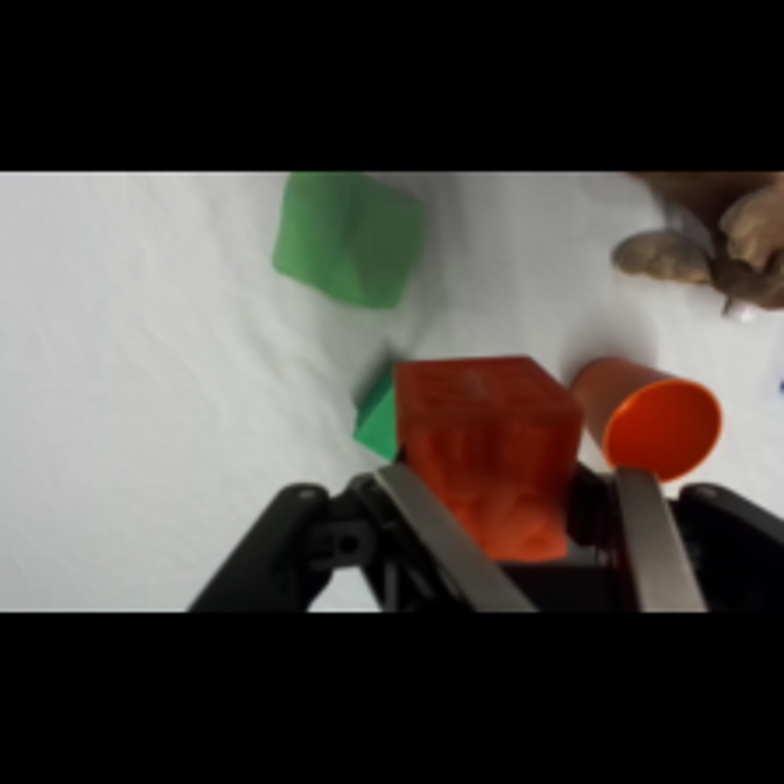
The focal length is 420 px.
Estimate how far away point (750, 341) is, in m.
0.350
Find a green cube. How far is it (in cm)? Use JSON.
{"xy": [351, 239], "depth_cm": 26.8}
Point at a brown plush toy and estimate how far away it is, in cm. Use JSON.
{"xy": [740, 211], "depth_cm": 23.8}
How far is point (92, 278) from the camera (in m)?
0.319
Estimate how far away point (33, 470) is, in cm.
37.5
